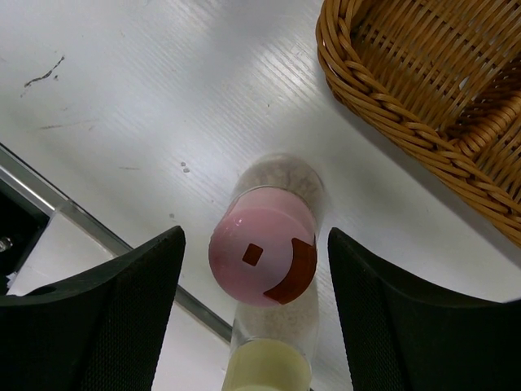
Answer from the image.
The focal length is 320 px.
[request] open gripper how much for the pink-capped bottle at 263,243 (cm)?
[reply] About 4.2cm.
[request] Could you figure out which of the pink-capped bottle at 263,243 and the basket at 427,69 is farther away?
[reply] The basket.
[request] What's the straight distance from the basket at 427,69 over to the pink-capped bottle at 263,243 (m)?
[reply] About 0.157m.
